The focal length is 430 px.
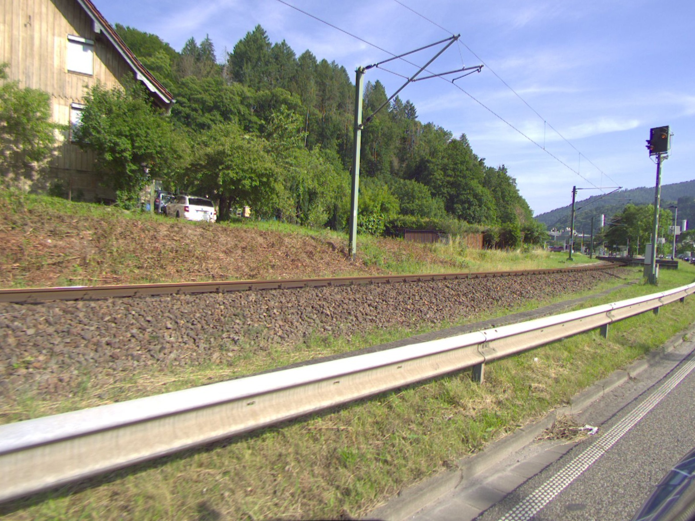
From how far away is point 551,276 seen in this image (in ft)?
51.0

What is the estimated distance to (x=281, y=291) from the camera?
6.99 metres

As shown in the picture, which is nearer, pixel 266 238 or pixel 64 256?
pixel 64 256

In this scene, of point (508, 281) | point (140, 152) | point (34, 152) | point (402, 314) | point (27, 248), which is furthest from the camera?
point (34, 152)

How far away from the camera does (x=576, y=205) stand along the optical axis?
143ft

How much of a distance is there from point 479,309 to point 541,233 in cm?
5374

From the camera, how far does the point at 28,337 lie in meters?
4.24

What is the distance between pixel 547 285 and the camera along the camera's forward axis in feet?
45.9

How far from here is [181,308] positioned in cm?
555

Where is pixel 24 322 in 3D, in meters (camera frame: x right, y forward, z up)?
(-3.33, 4.40, -0.62)

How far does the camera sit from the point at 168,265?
11.2m

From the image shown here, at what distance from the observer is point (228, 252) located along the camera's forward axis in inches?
522

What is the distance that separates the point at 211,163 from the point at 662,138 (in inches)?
776

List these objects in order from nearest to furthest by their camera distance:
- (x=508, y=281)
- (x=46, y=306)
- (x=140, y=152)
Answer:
(x=46, y=306)
(x=508, y=281)
(x=140, y=152)

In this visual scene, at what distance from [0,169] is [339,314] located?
16142 mm

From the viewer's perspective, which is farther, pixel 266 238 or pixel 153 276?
pixel 266 238

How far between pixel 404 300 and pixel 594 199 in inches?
1642

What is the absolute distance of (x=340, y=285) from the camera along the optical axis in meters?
8.62

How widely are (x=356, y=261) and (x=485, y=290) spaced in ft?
21.0

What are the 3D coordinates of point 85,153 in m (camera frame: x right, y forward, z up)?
(-10.62, 17.23, 4.17)

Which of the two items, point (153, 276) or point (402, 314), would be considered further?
point (153, 276)

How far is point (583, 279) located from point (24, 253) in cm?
1818

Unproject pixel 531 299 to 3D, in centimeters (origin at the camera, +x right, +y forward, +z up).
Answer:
(471, 1115, -97)
